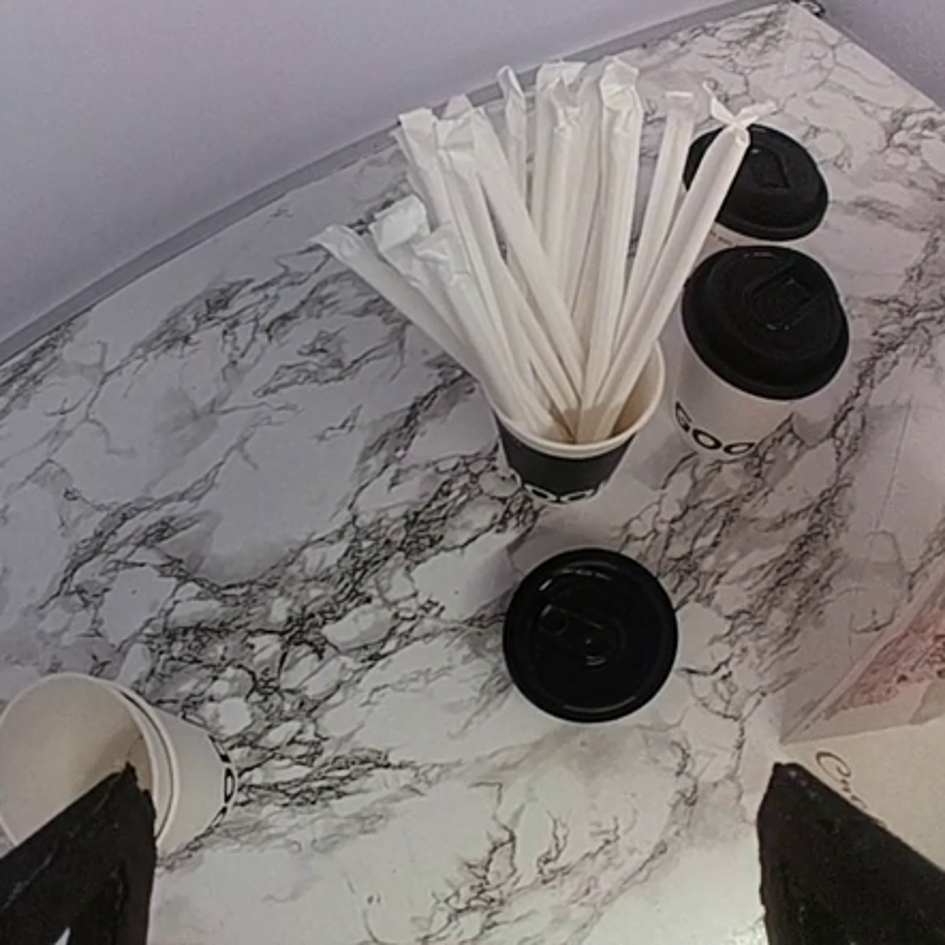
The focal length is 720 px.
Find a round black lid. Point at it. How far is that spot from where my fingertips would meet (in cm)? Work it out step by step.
Where the fingertips would meet: pixel (453, 822), depth: about 9.3 cm
Round black lid: pixel (589, 623), depth: about 36.8 cm
Forward = object depth - fingertip depth = 36.8 - 9.3 = 27.5 cm
Right of the fingertips: about 7.4 cm
Down from the fingertips: about 4.0 cm
Straight-line distance = sqrt(forward^2 + right^2 + down^2) = sqrt(27.5^2 + 7.4^2 + 4.0^2) = 28.8 cm
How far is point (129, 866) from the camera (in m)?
0.084
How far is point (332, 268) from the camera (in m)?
0.510
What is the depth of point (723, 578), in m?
0.391
